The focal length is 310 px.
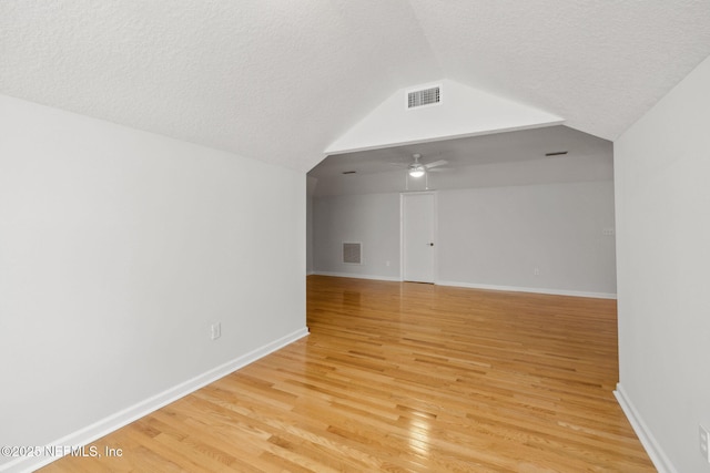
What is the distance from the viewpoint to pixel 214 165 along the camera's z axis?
262 centimetres

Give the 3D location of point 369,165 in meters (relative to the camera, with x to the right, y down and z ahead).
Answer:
(0.26, -1.23, 5.39)

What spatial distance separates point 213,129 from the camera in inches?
93.7

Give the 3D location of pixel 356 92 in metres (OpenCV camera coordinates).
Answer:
(0.01, -1.25, 2.69)

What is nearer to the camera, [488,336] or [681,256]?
[681,256]

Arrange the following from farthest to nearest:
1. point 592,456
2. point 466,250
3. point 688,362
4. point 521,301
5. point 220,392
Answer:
point 466,250 → point 521,301 → point 220,392 → point 592,456 → point 688,362

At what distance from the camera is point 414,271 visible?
737cm

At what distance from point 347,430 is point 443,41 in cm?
261

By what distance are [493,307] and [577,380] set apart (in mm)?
2443

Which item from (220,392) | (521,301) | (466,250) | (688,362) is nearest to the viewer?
(688,362)

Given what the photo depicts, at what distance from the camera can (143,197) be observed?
213cm

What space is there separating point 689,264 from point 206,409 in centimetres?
284

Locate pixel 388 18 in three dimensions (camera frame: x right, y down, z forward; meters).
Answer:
(0.21, -1.35, 1.91)

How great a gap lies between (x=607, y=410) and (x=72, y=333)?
3.45 m

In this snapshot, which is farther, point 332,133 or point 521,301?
point 521,301

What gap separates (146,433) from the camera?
1919mm

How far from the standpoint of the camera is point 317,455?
173 centimetres

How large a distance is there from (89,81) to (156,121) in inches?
18.2

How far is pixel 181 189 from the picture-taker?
93.6 inches

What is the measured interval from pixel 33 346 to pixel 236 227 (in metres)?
1.50

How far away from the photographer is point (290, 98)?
2.39m

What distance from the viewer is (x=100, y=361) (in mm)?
1915
